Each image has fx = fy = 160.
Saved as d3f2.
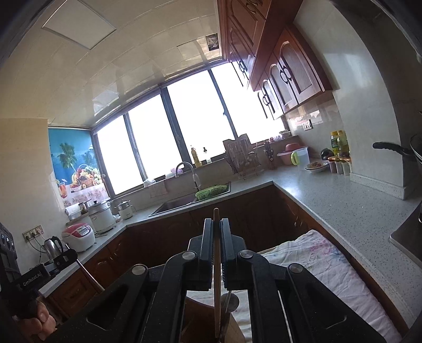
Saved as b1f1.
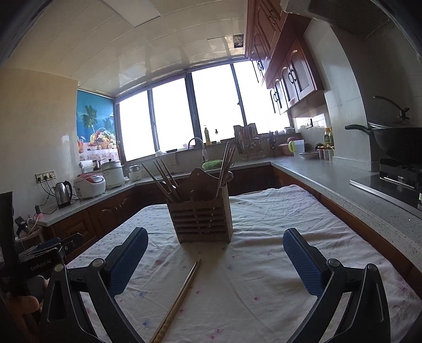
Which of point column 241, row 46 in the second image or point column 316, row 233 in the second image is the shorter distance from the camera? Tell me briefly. point column 316, row 233 in the second image
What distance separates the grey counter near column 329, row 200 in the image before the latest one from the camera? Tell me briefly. 55 cm or so.
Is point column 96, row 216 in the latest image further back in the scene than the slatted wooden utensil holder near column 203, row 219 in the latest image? Yes.
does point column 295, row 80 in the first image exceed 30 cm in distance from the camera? Yes.
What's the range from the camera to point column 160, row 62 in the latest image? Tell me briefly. Close to 166 cm.
